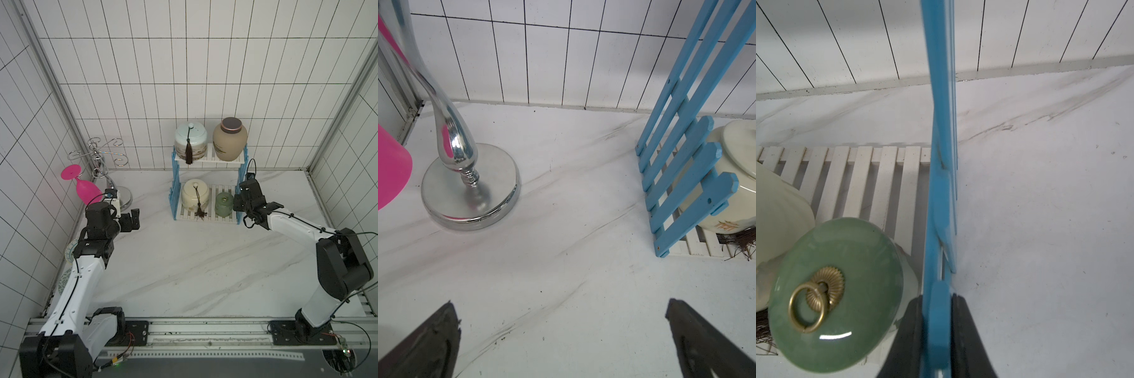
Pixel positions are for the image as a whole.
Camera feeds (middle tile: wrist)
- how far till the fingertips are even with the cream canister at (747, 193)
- 14.1cm
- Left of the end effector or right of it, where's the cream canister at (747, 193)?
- right
